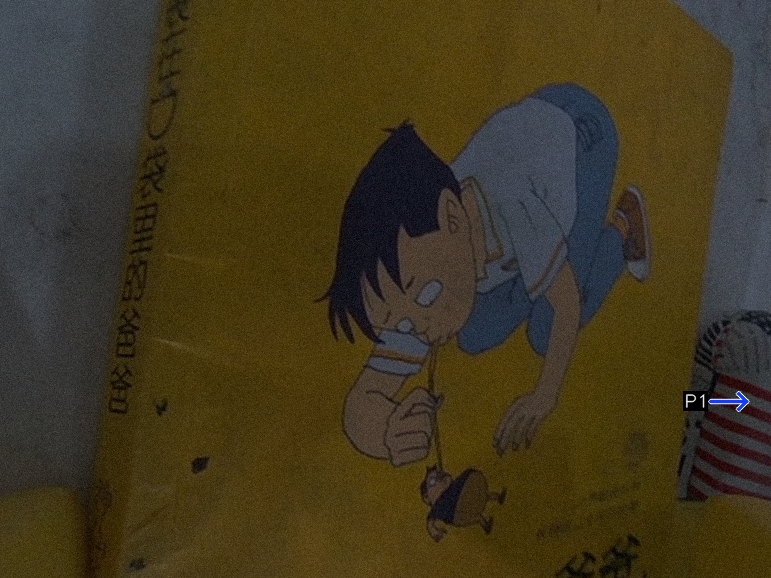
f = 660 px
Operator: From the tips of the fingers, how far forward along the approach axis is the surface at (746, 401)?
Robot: Around 13.3 cm to go.
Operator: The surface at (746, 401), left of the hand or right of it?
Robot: Easy: right.
